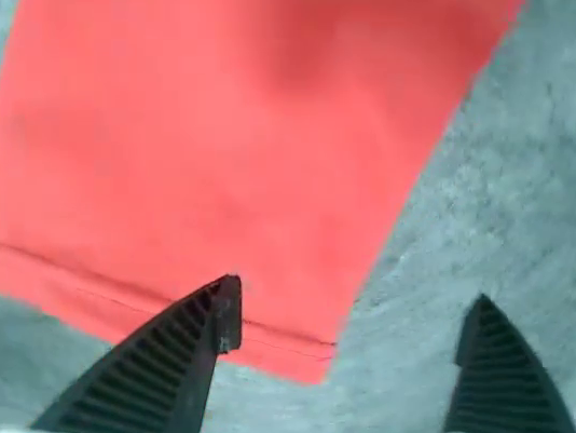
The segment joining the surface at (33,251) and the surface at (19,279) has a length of 2 cm.
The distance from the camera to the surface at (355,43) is 17 cm.
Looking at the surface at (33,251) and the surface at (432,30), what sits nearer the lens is the surface at (432,30).
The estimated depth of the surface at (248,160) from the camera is 19 cm.
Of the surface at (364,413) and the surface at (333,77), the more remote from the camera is the surface at (364,413).
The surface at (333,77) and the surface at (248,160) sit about 5 cm from each other.
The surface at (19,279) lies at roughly 22 cm from the camera.
